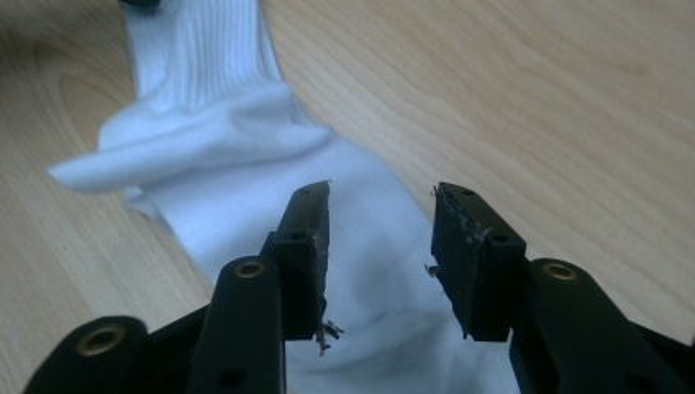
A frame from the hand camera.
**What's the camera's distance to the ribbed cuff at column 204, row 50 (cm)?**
17.7

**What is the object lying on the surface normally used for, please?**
It is a sock, which is normally worn on the foot to keep it warm and comfortable.

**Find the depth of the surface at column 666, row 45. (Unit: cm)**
19.5

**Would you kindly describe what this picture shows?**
A black two-jawed gripper is open above a white sock with a ribbed cuff, which lies on a light wood-grain surface.

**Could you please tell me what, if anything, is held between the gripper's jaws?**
Nothing is held between the jaws, which are open.

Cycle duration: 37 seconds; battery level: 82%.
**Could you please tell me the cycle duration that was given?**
The cycle duration is 37 seconds.

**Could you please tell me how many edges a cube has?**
Twelve edges.

